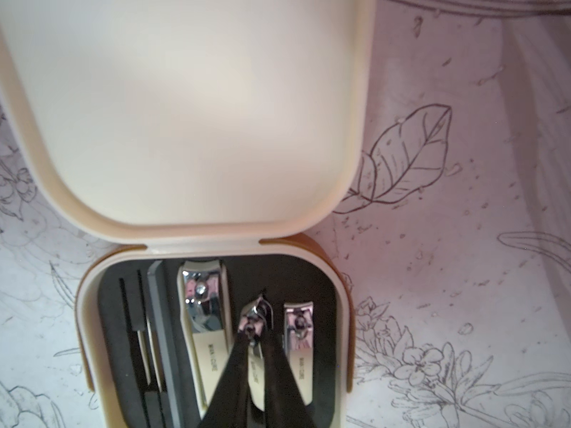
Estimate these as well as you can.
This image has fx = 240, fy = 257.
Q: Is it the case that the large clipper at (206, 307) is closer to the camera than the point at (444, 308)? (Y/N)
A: Y
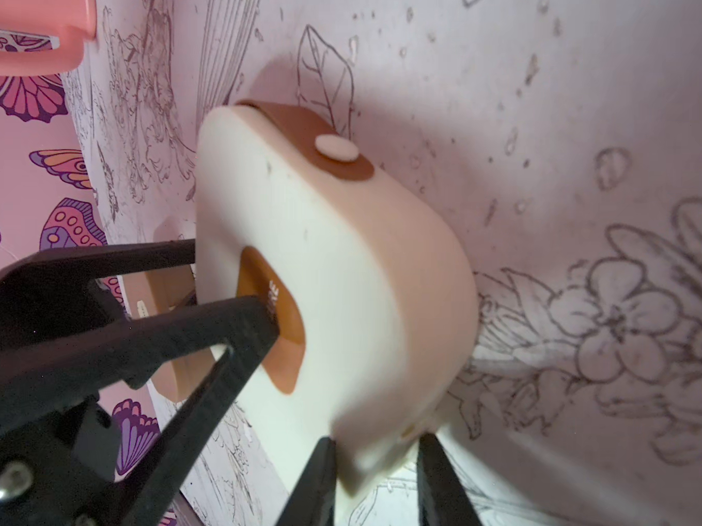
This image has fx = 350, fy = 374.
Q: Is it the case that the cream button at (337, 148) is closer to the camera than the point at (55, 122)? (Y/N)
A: Y
